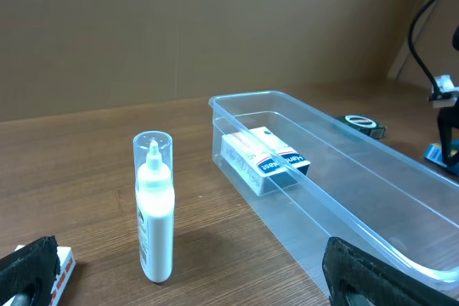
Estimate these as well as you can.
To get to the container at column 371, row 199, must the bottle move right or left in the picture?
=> Right.
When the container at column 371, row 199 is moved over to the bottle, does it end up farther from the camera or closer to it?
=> Closer.
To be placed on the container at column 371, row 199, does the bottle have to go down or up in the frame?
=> Down.
